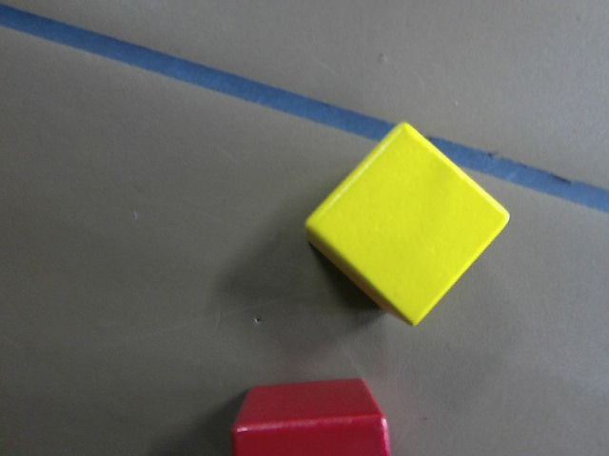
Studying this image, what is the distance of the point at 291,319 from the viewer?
0.188m

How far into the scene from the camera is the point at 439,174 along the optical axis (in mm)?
145

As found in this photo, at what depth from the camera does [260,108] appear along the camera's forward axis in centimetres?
19.5

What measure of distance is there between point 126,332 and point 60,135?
0.091 meters

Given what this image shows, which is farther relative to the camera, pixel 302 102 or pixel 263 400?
pixel 302 102

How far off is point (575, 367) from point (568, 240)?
2.11 inches

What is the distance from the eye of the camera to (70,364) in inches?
7.30

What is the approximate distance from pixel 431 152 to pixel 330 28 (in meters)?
0.089

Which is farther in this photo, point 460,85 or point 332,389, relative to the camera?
point 460,85

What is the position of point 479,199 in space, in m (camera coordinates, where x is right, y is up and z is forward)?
(0.057, 0.010, 0.144)

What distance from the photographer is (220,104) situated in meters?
0.196

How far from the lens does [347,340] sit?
0.614ft

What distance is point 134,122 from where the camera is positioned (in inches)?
7.67

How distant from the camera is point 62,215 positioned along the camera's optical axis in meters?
0.191

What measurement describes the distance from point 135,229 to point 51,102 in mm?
69

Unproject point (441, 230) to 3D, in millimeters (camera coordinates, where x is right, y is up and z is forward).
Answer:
(44, 0, 143)

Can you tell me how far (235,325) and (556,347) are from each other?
0.447 feet

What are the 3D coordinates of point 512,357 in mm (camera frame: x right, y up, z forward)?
(88, -54, 187)

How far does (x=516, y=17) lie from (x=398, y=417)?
18.4cm

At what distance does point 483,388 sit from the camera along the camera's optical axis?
0.186 metres
